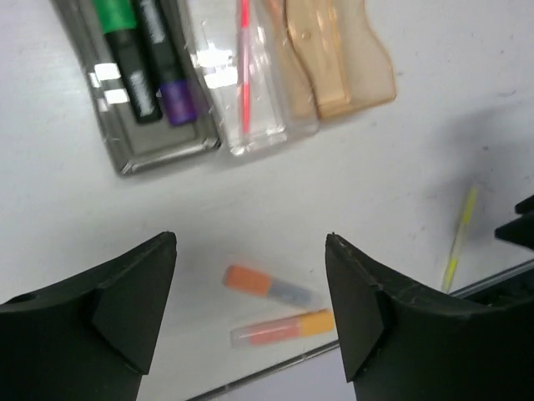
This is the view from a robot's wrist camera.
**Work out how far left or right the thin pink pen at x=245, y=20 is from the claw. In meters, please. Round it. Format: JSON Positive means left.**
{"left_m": 0.01}

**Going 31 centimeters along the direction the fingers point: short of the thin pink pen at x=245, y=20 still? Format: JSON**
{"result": false}

